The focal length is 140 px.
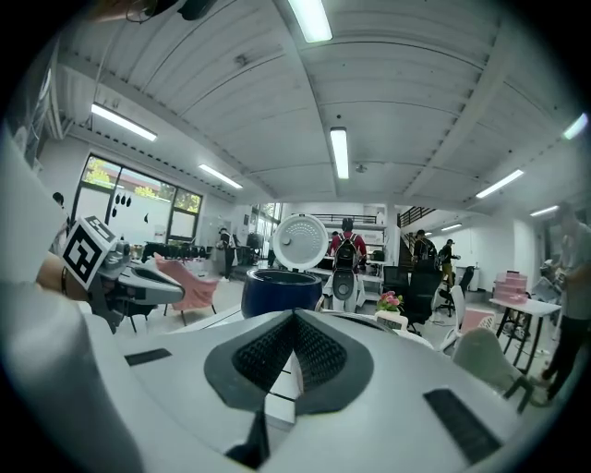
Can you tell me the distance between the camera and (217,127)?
1677 millimetres

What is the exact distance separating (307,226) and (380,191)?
3.575 metres

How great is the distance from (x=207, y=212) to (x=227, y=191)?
99.8 centimetres

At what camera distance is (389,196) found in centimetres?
323.7

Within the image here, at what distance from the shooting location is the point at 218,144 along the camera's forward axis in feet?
6.853

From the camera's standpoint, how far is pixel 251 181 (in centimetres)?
326.1

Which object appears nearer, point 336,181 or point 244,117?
point 244,117

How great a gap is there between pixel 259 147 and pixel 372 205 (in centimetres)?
328.4

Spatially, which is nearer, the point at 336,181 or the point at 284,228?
the point at 284,228

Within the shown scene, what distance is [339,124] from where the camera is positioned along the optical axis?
153.7cm

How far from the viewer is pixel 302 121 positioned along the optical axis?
1.564 meters

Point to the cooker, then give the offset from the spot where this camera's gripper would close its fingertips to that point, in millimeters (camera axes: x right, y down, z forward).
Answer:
[282, 288], offset (-32, 83, 276)

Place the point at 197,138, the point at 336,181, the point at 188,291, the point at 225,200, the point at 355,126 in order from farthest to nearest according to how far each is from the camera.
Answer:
the point at 225,200 > the point at 336,181 > the point at 197,138 > the point at 355,126 > the point at 188,291

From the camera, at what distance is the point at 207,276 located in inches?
125.69

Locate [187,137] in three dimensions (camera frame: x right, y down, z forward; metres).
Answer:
(-1.886, -1.818, 1.714)

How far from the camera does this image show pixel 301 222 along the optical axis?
2.170ft

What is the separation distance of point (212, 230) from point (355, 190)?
14.158ft

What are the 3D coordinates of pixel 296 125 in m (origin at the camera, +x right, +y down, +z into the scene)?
(0.014, -1.653, 1.640)
